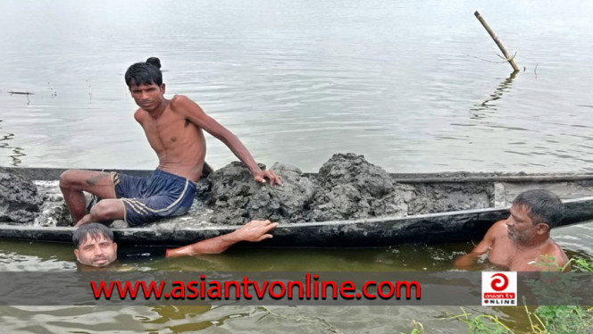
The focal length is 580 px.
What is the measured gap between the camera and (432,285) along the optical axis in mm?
4202

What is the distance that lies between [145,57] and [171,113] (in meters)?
11.8

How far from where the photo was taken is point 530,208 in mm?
3916

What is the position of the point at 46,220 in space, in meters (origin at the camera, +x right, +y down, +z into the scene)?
(-2.21, 0.47, 5.11)

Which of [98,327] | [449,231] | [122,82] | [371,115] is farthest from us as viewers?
[122,82]

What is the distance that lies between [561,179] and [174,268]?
134 inches

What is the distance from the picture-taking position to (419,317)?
12.3 ft

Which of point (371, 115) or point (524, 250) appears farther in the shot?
point (371, 115)

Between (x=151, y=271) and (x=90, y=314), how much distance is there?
69cm

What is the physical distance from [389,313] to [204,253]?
1.58 meters

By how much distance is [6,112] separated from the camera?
10.0m

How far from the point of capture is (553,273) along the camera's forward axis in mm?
3462

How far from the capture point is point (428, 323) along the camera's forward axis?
3.67 metres

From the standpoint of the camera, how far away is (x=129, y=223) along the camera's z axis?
4.71 meters

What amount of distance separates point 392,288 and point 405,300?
0.21 metres

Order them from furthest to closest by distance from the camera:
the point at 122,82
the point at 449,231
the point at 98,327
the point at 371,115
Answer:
the point at 122,82
the point at 371,115
the point at 449,231
the point at 98,327

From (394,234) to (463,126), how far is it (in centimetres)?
480

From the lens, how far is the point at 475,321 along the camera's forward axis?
9.93 feet

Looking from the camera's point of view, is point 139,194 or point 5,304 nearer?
point 5,304

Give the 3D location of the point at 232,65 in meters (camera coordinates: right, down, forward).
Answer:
(-1.58, -2.51, 14.34)

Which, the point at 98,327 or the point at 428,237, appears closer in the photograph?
the point at 98,327

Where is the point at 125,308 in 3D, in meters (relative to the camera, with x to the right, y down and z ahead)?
(-1.16, 0.96, 3.91)

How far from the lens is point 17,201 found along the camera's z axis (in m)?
5.06
